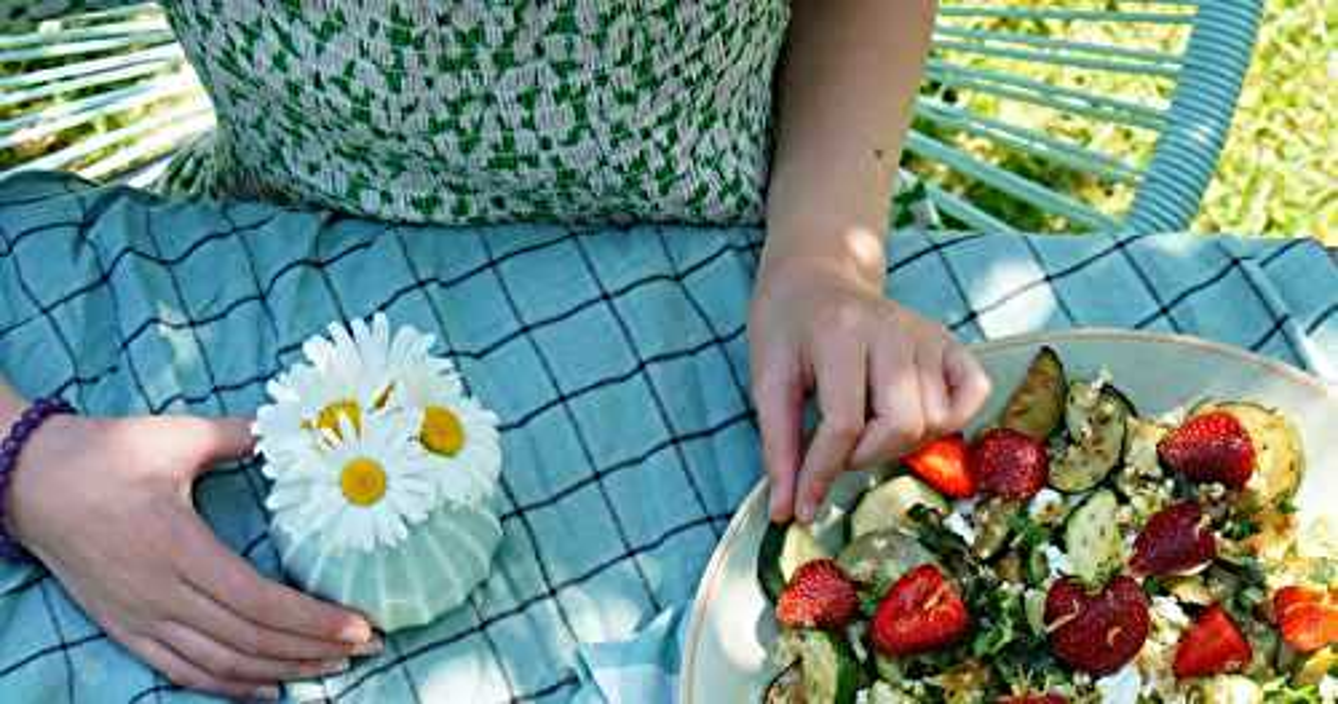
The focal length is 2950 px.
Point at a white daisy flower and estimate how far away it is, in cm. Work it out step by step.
Location: (338, 384)
Edges: (260, 437), (416, 330)
Size in the image = √((416 − 260)² + (437 − 330)²) = 189 px
Real size ≈ 6.8 cm
Distance from the camera = focal length × real size / size in the image = 2950 × 6.8 / 189 = 106.1 cm
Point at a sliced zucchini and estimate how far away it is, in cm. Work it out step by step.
Location: (1090, 437)
Edges: (1071, 491), (1106, 384)
Size in the image = √((1106 − 1071)² + (491 − 384)²) = 113 px
Real size ≈ 4.3 cm
Distance from the camera = focal length × real size / size in the image = 2950 × 4.3 / 113 = 112.3 cm
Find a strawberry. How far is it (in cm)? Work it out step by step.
Location: (919, 614)
Edges: (873, 641), (956, 592)
Size in the image = √((956 − 873)² + (641 − 592)²) = 96 px
Real size ≈ 3.6 cm
Distance from the camera = focal length × real size / size in the image = 2950 × 3.6 / 96 = 110.6 cm
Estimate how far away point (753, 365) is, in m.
1.15
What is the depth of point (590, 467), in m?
1.16
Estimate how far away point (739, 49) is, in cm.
116.9
